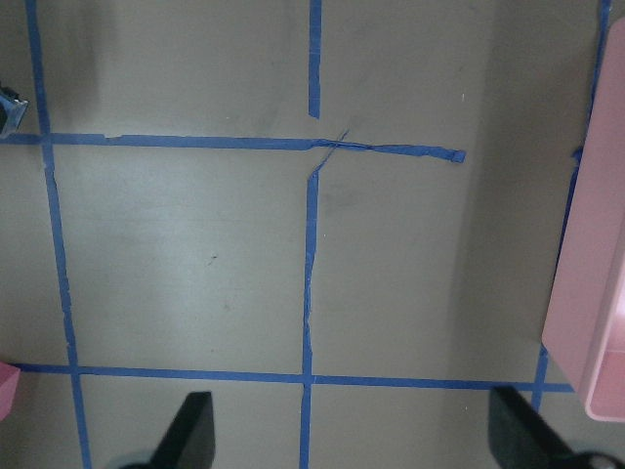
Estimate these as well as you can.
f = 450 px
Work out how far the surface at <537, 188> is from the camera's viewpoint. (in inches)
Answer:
16.1 in
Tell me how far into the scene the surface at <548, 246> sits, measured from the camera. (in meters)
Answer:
0.423 m
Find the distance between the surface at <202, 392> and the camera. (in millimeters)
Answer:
472 mm
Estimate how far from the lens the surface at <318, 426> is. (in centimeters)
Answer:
47.9 cm
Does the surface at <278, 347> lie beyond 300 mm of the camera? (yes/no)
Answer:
yes
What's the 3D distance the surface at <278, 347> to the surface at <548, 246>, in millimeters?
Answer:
276 mm
